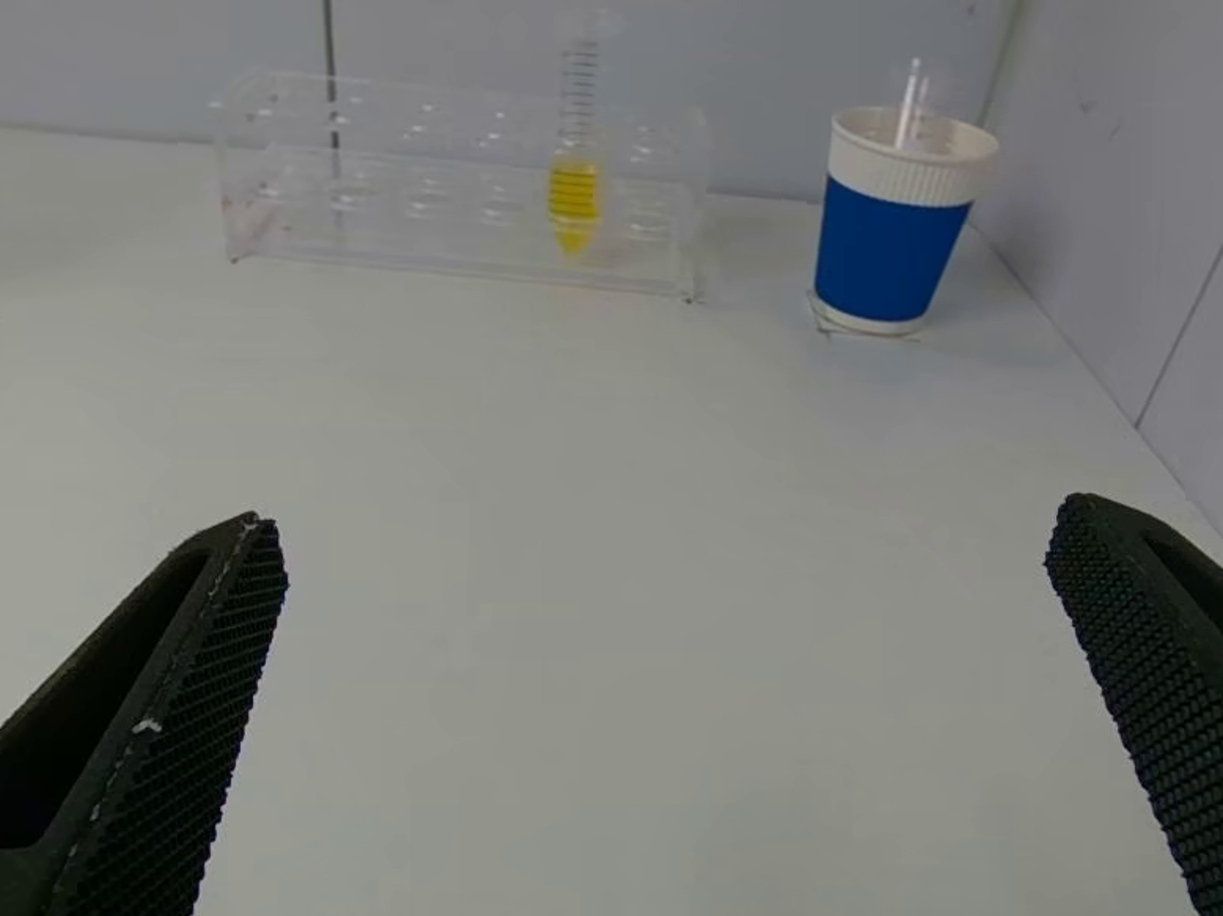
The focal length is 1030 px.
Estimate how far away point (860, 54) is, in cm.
61.4
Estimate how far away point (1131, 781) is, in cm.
29.3
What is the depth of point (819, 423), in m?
0.44
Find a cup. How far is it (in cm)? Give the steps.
Position in the image: (898, 190)
Edges: (889, 335), (915, 138)
Span in the image = sqrt((915 - 889)**2 + (335 - 138)**2) = 199 px
True span ~ 9.2 cm
Distance = focal length * true span / span in the image = 1030 * 9.2 / 199 = 47.6 cm
